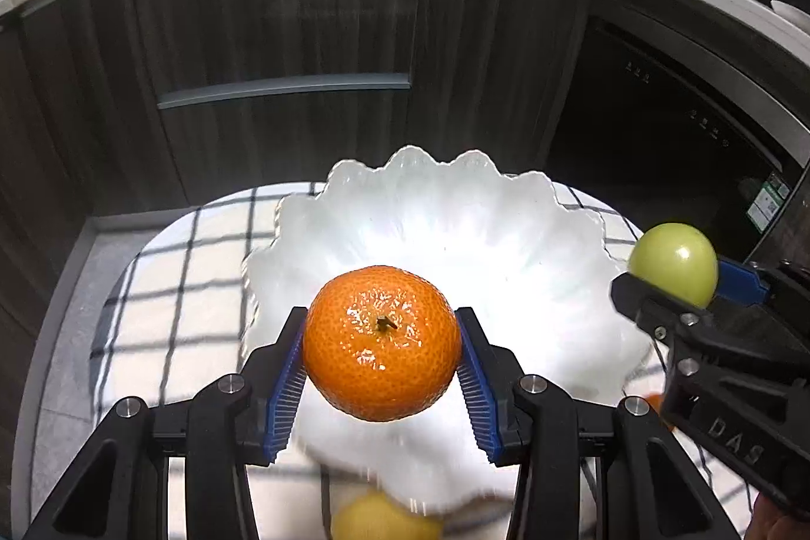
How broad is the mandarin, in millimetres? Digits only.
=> 45
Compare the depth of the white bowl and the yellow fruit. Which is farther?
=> white bowl
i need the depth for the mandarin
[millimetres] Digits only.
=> 87
